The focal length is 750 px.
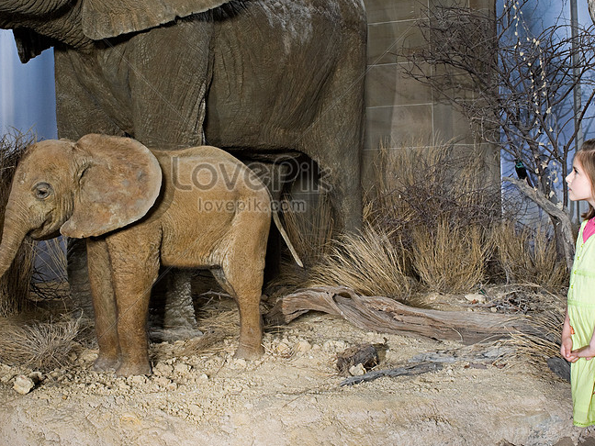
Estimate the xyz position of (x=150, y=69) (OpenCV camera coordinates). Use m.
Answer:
(-0.64, -0.67, 3.18)

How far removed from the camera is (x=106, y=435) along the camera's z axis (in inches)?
95.9

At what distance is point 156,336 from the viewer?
3.35 meters

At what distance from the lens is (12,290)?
395 cm

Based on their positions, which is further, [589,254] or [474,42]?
[474,42]

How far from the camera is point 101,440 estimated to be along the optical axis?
2.43 m

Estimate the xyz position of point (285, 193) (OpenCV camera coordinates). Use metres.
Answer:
(-0.09, -0.21, 5.24)

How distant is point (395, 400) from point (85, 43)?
6.44ft

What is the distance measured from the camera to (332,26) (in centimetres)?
423

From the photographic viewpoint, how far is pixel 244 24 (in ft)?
11.7

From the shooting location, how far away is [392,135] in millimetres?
7178

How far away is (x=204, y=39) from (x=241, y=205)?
0.88 m

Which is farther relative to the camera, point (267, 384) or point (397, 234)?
point (397, 234)

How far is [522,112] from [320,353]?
3.70 meters

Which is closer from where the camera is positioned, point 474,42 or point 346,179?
point 346,179

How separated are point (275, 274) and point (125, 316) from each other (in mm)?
2028

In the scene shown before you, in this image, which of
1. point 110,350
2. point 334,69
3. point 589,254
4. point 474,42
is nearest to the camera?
point 589,254

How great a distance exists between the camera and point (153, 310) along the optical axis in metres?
3.53

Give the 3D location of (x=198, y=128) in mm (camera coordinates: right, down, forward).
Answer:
(-446, -429, 3333)

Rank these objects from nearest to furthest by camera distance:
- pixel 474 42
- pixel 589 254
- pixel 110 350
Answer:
pixel 589 254
pixel 110 350
pixel 474 42

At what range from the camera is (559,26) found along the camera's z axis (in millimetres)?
5553

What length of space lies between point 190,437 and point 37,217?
893mm

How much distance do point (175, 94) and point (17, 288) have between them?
1.54 meters
